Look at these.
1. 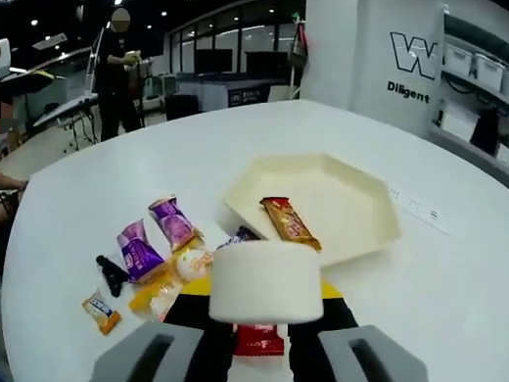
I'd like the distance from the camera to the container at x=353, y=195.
around 27.9 centimetres
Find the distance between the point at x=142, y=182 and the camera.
around 30.3 centimetres
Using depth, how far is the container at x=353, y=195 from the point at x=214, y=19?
around 535.1 centimetres
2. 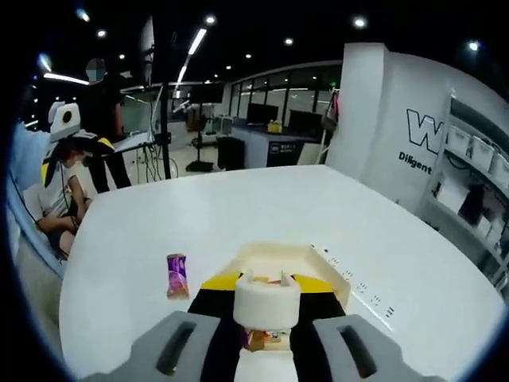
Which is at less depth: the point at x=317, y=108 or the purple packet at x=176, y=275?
the purple packet at x=176, y=275
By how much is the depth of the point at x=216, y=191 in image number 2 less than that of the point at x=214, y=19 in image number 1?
305.9 centimetres
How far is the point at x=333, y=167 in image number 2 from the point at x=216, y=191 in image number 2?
around 228.6 centimetres
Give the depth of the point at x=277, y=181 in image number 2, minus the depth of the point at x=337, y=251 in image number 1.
46.3 centimetres
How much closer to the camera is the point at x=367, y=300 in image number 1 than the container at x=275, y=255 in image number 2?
15.9 centimetres
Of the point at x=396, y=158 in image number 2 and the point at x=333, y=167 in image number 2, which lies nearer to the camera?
the point at x=396, y=158 in image number 2
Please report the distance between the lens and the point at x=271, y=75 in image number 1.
around 239.7 centimetres
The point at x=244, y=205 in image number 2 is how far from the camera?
around 47.3 centimetres
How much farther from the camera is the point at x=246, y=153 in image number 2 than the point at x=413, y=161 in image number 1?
213.0 centimetres
